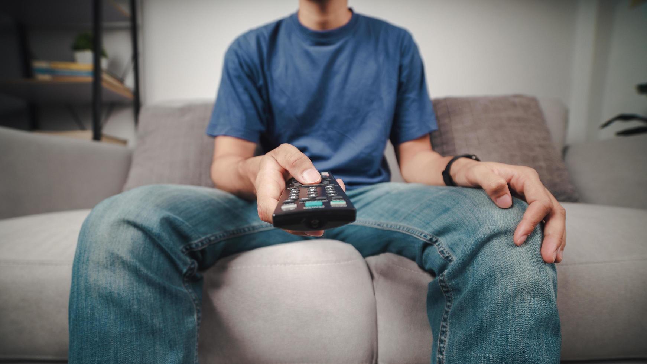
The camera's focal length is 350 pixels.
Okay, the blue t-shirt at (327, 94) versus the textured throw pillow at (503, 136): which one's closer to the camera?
blue t-shirt

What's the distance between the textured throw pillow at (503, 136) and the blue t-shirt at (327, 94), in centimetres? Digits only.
47.8

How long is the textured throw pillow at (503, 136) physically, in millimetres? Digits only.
429

